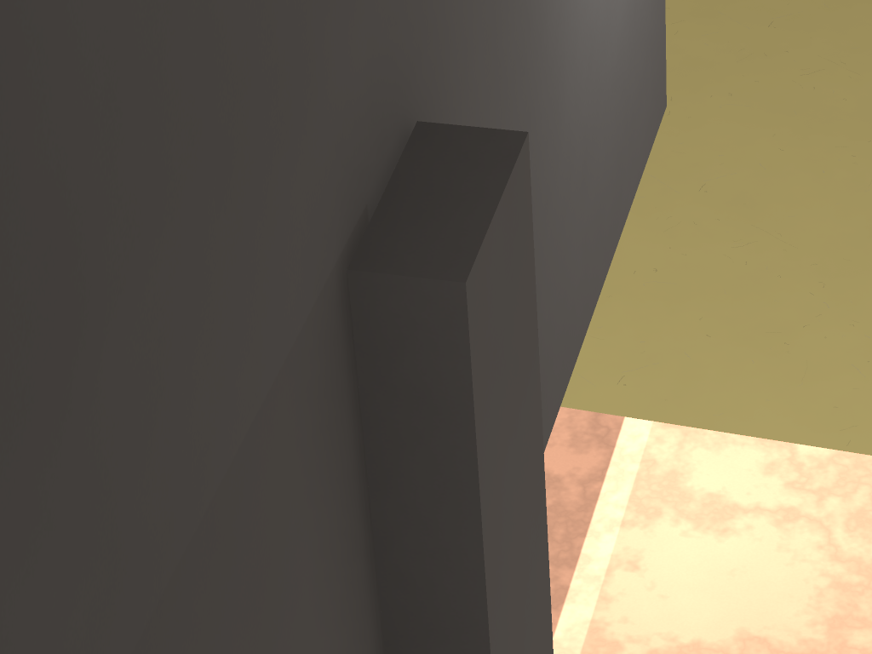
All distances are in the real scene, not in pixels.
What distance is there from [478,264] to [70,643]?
0.525 ft

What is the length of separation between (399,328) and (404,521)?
54 mm

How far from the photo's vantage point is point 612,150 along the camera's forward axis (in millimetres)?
859

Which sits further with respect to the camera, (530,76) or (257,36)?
(530,76)

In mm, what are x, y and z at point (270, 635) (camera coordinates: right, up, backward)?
(-33, -61, -563)

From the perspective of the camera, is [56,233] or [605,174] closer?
[56,233]

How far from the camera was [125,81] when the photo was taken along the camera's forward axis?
450 millimetres

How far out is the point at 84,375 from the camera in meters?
0.447

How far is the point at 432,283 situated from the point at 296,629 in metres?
0.076

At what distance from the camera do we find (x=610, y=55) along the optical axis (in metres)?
0.839

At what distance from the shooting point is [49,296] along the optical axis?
1.406 feet

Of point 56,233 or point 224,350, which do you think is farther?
point 224,350

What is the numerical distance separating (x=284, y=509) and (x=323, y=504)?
28 mm

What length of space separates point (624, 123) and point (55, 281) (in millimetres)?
461

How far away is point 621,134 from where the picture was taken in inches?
34.25

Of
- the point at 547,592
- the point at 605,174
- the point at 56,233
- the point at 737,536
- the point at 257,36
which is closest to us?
the point at 56,233

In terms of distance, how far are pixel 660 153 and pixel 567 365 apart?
159.6cm

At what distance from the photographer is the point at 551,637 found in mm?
708

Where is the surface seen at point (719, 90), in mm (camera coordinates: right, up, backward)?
(246, 206, -2480)

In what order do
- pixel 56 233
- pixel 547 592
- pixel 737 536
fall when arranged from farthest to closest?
1. pixel 737 536
2. pixel 547 592
3. pixel 56 233

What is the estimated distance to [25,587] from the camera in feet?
1.418

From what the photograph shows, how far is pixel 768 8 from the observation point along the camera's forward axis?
2582 millimetres

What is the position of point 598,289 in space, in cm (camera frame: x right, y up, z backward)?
(4.9, 1.1, -86.2)
